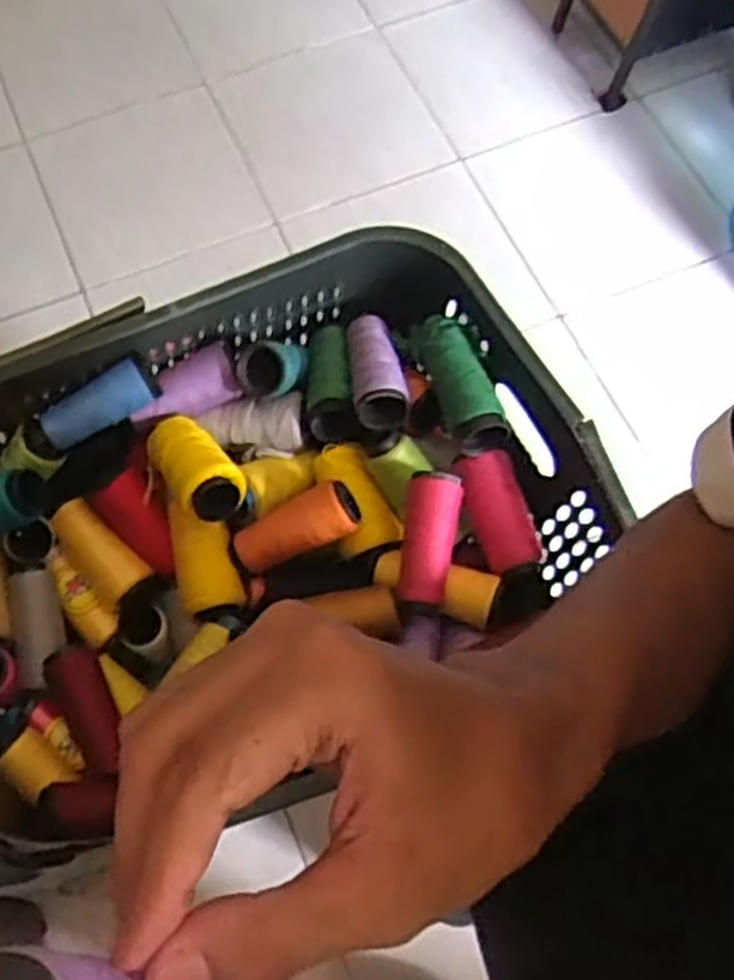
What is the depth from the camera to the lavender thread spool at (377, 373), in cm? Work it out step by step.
Opposite edges: (370, 314), (385, 432)
Actual size parallel to the image plane ≈ 10.5 cm
Size in the image = √((385 - 370)² + (432 - 314)²) = 119 px
Focal length ≈ 880 px
Depth = focal length × actual size / size in the image = 880 × 10.5 / 119 = 77.6 cm
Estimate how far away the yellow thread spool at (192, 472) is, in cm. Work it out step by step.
Opposite edges: (155, 425), (234, 517)
Actual size parallel to the image plane ≈ 10.3 cm
Size in the image = √((234 - 155)² + (517 - 425)²) = 121 px
Depth = focal length × actual size / size in the image = 880 × 10.3 / 121 = 74.9 cm
